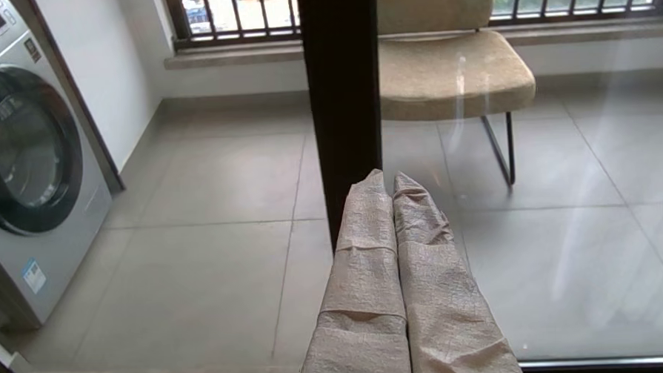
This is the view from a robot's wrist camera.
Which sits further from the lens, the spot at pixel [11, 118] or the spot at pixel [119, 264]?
the spot at pixel [119, 264]
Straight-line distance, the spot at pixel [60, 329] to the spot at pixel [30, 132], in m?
0.57 metres
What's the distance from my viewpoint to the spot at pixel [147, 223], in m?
1.62 metres
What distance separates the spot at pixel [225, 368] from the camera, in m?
1.23 metres
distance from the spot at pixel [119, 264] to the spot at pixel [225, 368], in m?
0.56 metres
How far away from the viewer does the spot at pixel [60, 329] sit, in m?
1.40 metres
